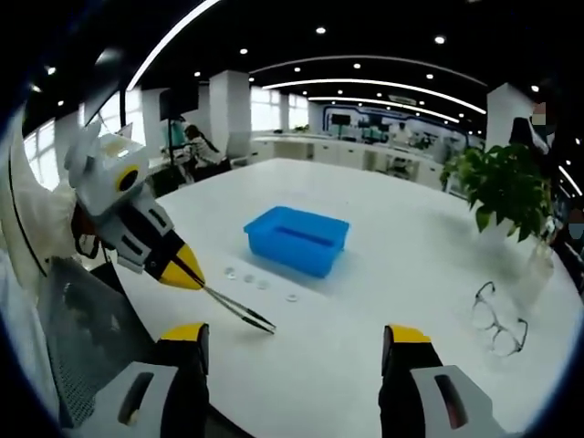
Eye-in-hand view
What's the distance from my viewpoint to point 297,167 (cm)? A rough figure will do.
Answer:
about 100 cm
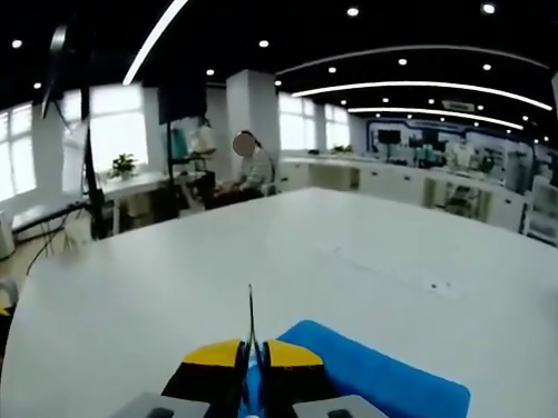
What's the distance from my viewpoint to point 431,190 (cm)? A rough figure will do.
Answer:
about 244 cm
